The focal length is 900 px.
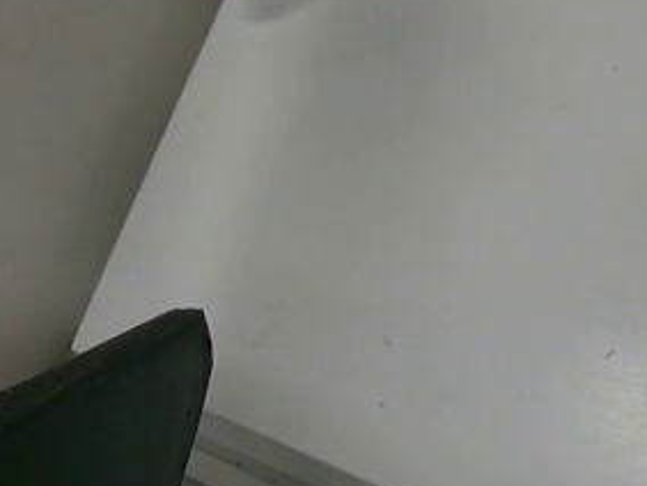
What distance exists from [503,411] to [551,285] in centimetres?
7.5

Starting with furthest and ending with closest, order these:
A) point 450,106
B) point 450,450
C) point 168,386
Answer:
point 450,106 → point 450,450 → point 168,386

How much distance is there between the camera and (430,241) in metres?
0.582

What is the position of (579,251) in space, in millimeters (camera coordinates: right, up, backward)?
(143, -5, -492)

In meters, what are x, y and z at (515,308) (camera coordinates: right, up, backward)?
(0.110, -0.038, -0.511)

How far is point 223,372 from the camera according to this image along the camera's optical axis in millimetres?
696

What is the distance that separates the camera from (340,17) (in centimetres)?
75.7

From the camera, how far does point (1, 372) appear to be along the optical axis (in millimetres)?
892

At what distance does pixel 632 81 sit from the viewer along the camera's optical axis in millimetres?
507

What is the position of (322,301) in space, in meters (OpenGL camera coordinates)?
(0.001, -0.040, -0.640)

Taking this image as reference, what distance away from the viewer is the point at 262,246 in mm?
717

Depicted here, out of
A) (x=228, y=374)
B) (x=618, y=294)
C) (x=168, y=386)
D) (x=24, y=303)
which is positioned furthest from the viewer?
(x=24, y=303)

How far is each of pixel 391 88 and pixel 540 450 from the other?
31.2 centimetres

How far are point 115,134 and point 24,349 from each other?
0.722 feet

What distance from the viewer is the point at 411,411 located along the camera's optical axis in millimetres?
543

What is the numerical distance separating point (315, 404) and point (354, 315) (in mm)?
64

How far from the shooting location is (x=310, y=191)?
0.697 meters

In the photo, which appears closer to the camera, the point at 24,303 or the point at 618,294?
the point at 618,294

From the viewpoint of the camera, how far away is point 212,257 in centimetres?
76.4

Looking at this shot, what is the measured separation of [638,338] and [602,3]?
0.741ft

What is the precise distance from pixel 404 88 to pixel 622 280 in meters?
0.258

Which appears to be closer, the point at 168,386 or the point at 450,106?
the point at 168,386
